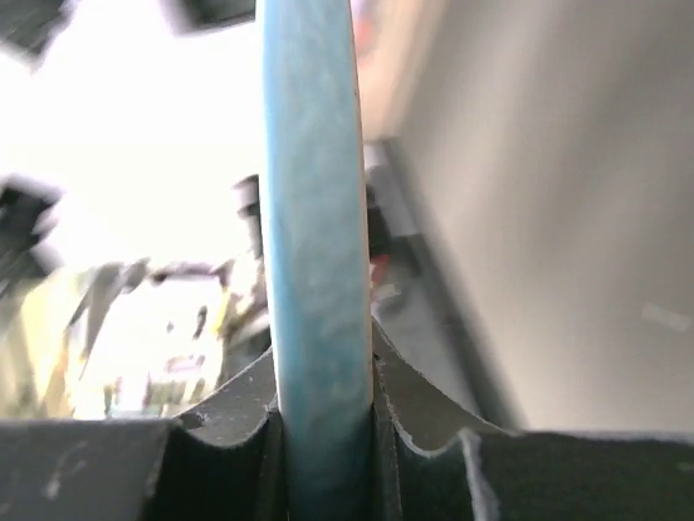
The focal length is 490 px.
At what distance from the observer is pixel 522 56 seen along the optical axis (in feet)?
1.096

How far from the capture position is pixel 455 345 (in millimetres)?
389

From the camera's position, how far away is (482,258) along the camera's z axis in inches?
14.25

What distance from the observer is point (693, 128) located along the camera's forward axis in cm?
20.7

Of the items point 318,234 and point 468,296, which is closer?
point 318,234

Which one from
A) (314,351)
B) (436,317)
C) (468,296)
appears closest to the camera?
(314,351)

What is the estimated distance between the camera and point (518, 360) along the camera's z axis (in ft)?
1.019

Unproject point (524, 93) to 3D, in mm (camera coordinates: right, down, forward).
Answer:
(119, -112, 327)

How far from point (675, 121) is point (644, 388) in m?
0.120

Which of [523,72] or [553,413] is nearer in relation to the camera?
[553,413]

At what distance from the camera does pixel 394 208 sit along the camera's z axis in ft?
1.761

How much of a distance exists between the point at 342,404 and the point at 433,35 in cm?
47.7

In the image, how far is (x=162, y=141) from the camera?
2.477 feet

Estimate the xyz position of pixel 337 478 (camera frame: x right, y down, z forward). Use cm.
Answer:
(-0.2, 3.8, 8.5)

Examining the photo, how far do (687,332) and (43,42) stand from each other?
41.6 cm

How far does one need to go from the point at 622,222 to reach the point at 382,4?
0.344 meters

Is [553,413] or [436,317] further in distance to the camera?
[436,317]

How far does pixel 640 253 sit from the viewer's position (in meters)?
0.228

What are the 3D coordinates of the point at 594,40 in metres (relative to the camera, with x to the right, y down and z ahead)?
(0.136, -0.121, 0.268)

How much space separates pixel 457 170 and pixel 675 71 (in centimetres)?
20.1

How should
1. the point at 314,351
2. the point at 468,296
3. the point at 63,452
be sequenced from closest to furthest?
the point at 63,452, the point at 314,351, the point at 468,296

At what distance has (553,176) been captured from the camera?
292 millimetres

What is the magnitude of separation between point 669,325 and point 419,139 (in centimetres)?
32.7
